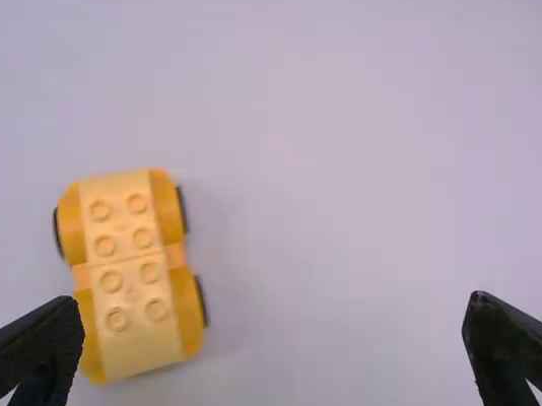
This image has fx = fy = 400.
The distance from the camera to the yellow studded block is 17.7 centimetres.
The yellow studded block is roughly 5.0 centimetres across.
Measured along its longest side, the yellow studded block is about 8.9 centimetres.
